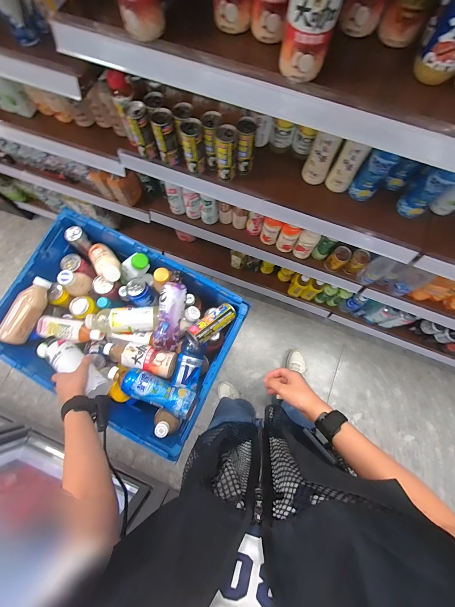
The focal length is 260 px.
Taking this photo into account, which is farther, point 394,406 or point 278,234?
point 394,406

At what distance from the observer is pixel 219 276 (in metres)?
1.44

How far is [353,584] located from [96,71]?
0.90 meters

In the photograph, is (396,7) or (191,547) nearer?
(191,547)

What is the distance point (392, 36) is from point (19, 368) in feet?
3.31

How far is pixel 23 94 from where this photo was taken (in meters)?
0.77

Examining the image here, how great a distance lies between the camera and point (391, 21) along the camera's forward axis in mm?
421

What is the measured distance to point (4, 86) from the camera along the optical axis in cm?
73.8

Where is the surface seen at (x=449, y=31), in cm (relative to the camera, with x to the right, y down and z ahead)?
(31.3, -38.3, 36.3)

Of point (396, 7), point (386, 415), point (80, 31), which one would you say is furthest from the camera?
point (386, 415)

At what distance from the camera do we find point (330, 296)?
1.13 m

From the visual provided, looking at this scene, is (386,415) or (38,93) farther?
(386,415)

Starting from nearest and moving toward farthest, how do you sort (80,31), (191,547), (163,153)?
(191,547) < (80,31) < (163,153)

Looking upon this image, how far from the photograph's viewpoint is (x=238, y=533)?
0.23 metres

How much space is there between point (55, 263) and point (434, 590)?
92.5 centimetres

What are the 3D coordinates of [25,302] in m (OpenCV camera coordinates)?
(-0.532, -0.003, 0.677)

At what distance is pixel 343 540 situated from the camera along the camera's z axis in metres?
0.20

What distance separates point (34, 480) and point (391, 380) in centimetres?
161.2

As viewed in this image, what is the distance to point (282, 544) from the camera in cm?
22.0

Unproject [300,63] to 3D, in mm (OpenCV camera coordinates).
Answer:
(113, -369, 396)

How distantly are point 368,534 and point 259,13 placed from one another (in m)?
0.69

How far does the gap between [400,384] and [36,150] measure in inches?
73.71

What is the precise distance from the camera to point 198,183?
82.9cm
